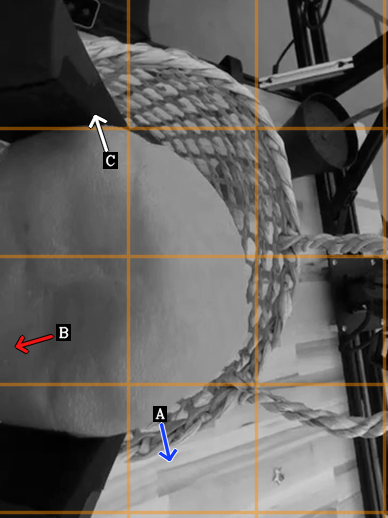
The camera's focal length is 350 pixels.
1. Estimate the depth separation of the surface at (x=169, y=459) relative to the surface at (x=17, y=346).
My estimate is 33.1 cm.
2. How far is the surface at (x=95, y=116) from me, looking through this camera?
It's 7.1 cm away.
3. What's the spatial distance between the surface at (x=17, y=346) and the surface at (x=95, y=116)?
About 5.1 cm apart.
